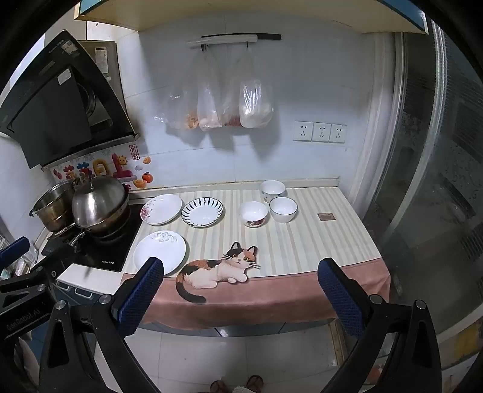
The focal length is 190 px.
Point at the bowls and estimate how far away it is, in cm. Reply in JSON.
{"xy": [253, 214], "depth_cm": 76.0}
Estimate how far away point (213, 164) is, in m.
0.81
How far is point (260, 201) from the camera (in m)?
0.83
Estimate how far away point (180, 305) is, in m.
0.48
